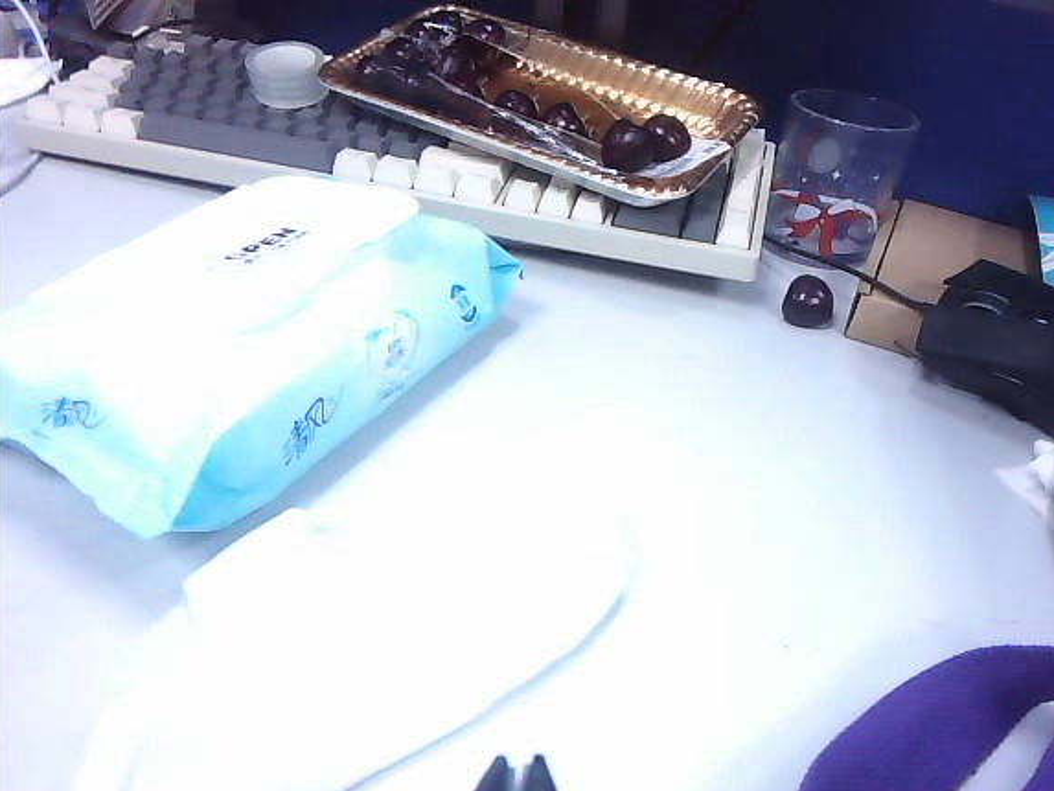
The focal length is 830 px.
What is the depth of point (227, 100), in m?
0.51
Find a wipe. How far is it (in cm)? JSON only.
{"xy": [344, 663], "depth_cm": 24.7}
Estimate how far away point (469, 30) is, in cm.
53.4
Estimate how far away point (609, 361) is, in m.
0.41
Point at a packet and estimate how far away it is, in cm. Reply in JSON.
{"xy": [236, 359], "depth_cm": 28.0}
